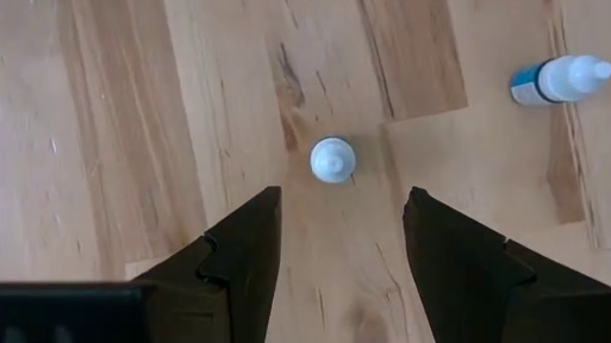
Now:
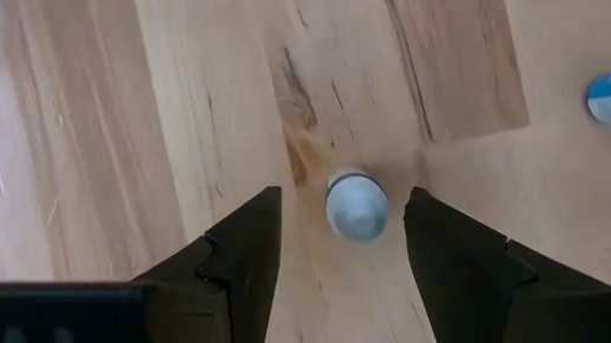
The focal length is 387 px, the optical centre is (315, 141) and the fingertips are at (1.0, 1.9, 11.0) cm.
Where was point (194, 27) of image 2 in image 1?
[211, 27]
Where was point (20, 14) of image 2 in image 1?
[73, 12]
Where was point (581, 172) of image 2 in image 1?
[506, 142]
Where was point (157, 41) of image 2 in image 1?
[182, 38]
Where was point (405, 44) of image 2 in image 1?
[373, 40]
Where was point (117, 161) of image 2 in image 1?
[147, 129]
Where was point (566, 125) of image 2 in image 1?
[495, 106]
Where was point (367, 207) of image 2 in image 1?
[341, 161]
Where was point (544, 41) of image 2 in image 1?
[479, 41]
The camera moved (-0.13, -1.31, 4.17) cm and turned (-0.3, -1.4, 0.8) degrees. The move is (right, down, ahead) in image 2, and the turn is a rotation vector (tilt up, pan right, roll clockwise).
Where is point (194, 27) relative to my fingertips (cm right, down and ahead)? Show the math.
Match in image 1: (211, 27)
Lens distortion: small
With the camera's turn undone = (211, 27) rotated by (0.3, 1.4, -0.8) degrees = (219, 27)
Shift in x = 219 - 194 = 25 px
Pixels from centre = 219 - 315 = -96 px
Depth = (focal length * move right - pixels from centre * move ahead) / shift = (387 * (-0.13) - (-96) * 4.17) / 25 = (-50.31 - (-400.32)) / 25 = 350.01 / 25 = 14.0 cm
Right of the camera = (x - centre x) * depth / focal length = (194 - 315) * 14.0 / 387 = -4.4 cm
Down from the camera = (y - centre y) * depth / focal length = (27 - 141) * 14.0 / 387 = -4.1 cm
Offset = (right, down, depth) - fingertips = (-4.4, -4.1, 14.0) - (1.0, 1.9, 11.0) = (-5.4, -6.0, 3.0) cm
Between the fingers? no
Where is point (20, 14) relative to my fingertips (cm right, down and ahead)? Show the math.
Match in image 1: (73, 12)
Lens distortion: small
With the camera's turn undone = (73, 12) rotated by (0.3, 1.4, -0.8) degrees = (84, 15)
Shift in x = 84 - 20 = 64 px
Pixels from centre = 84 - 315 = -231 px
Depth = (focal length * move right - pixels from centre * move ahead) / shift = (387 * (-0.13) - (-231) * 4.17) / 64 = (-50.31 - (-963.27)) / 64 = 912.96 / 64 = 14.3 cm
Right of the camera = (x - centre x) * depth / focal length = (20 - 315) * 14.3 / 387 = -10.9 cm
Down from the camera = (y - centre y) * depth / focal length = (14 - 141) * 14.3 / 387 = -4.7 cm
Offset = (right, down, depth) - fingertips = (-10.9, -4.7, 14.3) - (1.0, 1.9, 11.0) = (-11.9, -6.6, 3.3) cm
Between the fingers? no
